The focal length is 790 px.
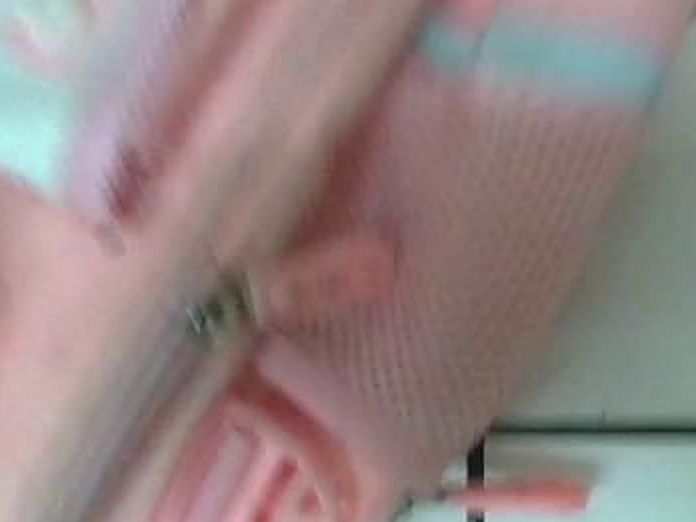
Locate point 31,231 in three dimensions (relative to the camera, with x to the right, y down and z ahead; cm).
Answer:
(-6.1, -0.6, 15.9)

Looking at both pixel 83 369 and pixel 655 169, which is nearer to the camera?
pixel 83 369

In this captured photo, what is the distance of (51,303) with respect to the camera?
0.15 meters

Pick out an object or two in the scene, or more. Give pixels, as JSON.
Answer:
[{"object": "round pink badge", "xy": [253, 515]}]

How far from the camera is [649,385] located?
0.545ft

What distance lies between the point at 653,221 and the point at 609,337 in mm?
29

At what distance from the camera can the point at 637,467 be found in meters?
0.16

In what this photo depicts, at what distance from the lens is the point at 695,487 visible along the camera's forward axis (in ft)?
0.52

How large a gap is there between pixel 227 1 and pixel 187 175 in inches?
1.27

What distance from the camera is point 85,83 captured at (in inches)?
6.09

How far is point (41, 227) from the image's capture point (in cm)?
15.8

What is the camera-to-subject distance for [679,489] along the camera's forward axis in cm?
16.0

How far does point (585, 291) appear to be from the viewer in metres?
0.17

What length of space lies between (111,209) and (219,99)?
0.03 m

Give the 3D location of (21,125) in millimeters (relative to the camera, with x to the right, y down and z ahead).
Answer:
(-63, -26, 159)
